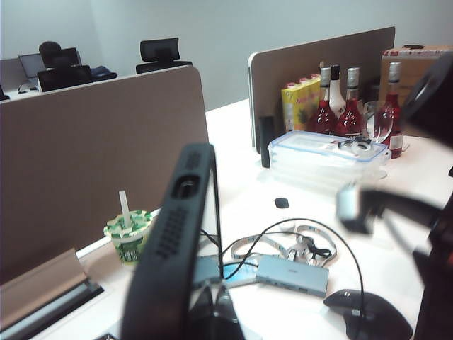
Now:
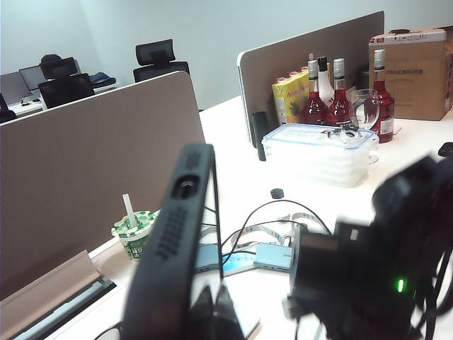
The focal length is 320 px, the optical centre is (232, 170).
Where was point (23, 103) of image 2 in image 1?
[19, 91]
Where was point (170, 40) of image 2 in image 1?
[176, 39]
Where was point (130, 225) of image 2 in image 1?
[124, 225]
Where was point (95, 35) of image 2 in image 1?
[99, 28]
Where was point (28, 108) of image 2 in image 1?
[25, 96]
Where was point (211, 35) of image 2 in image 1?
[218, 37]
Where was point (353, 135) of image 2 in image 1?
[365, 147]
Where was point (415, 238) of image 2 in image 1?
out of view
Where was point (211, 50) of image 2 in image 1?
[217, 52]
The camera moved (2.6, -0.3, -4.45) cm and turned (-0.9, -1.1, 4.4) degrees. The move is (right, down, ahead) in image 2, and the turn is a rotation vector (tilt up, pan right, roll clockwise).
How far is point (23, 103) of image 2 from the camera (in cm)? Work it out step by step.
In image 1: (19, 91)
Lens distortion: small
Corrected for the turn = (19, 91) rotated by (0.9, 1.1, -4.4) degrees = (21, 103)
Disparity in x = 21 − 23 = -2 px, too small to triangulate
Depth by eye ≈ 360.7 cm
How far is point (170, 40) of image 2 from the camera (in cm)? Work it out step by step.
In image 1: (176, 39)
Lens distortion: small
Corrected for the turn = (176, 39) rotated by (0.9, 1.1, -4.4) degrees = (172, 38)
Disparity in x = 172 − 170 = 2 px, too small to triangulate
Depth by eye ≈ 248.3 cm
